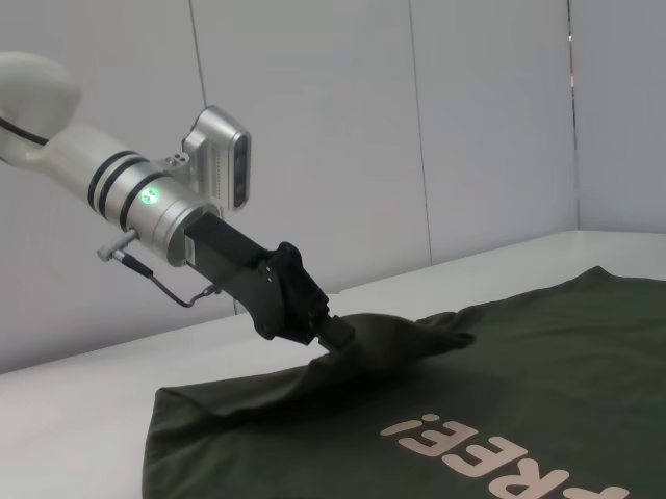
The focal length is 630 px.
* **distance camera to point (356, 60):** 104cm
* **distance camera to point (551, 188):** 129cm
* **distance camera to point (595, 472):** 39cm
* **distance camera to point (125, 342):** 84cm
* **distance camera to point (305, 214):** 101cm
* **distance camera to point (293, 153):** 99cm
